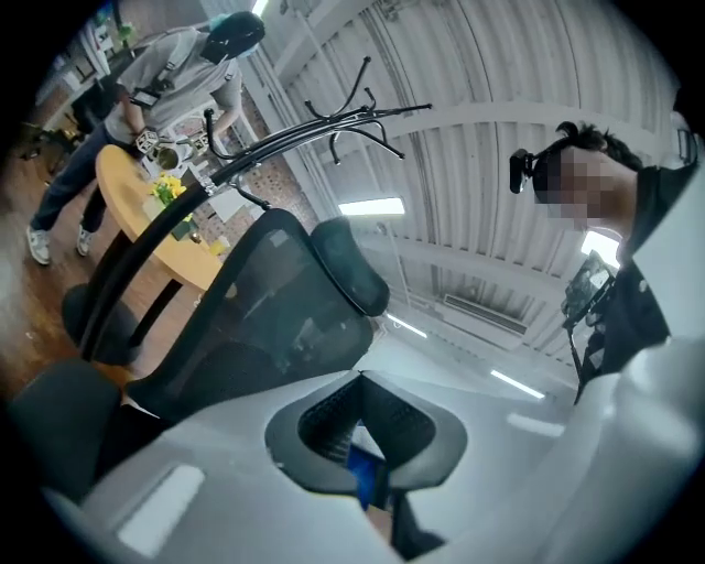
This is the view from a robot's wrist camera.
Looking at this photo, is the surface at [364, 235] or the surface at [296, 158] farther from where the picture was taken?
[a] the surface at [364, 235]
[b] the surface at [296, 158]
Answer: a
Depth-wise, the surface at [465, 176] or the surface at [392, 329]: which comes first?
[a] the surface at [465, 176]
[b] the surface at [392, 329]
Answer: a
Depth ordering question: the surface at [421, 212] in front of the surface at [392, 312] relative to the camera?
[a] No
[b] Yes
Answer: b
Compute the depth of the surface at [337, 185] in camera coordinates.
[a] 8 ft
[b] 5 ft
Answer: a
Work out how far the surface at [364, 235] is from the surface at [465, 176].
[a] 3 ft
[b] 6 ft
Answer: b
